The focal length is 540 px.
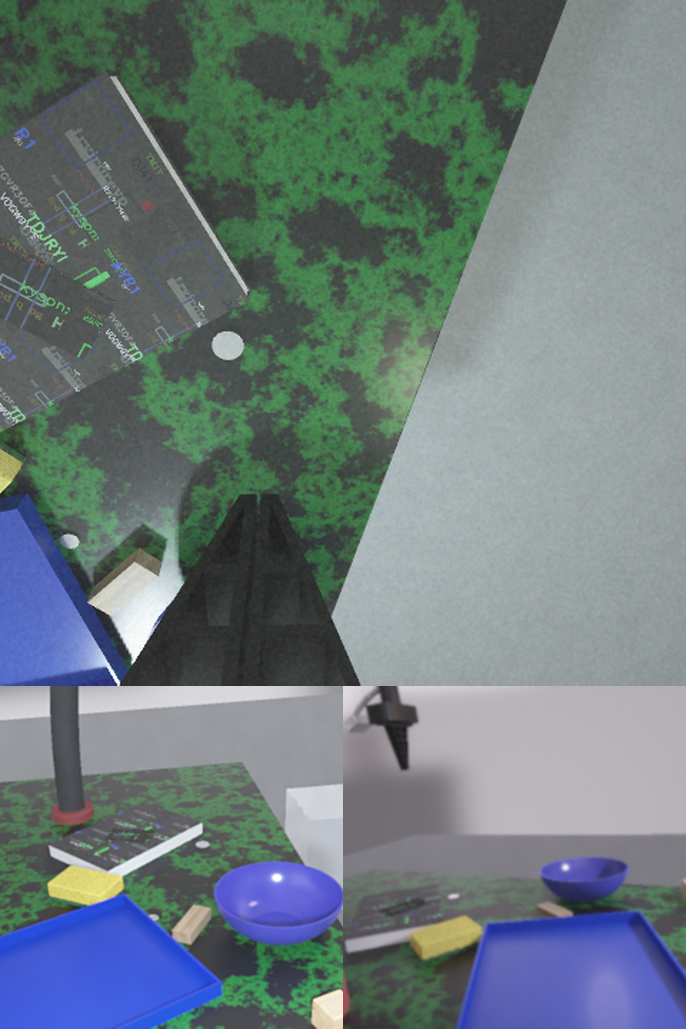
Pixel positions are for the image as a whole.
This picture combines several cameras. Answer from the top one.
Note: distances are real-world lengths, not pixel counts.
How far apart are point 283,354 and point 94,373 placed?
14.4cm

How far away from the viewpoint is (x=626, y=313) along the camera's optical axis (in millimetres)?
1327

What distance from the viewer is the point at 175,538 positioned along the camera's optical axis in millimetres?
507

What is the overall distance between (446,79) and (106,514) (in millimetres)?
454

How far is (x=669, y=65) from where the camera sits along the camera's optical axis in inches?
43.20

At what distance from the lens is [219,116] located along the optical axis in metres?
0.355

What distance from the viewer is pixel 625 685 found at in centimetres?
197.6

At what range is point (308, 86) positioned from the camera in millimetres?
353

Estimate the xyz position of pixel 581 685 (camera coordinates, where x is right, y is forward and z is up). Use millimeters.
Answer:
(830, 1954, -1192)

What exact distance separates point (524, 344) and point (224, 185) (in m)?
1.096

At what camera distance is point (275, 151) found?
36.8 centimetres

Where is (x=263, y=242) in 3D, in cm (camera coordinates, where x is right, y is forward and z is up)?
(-5.8, 39.4, 7.4)

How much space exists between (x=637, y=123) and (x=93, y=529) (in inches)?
47.89

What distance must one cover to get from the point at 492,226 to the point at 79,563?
101.2cm

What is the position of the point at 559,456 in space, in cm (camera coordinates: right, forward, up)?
(57.6, 149.6, -30.4)

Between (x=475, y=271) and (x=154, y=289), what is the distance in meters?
0.972

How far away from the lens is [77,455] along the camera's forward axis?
1.496 ft

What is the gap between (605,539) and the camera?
5.414 feet
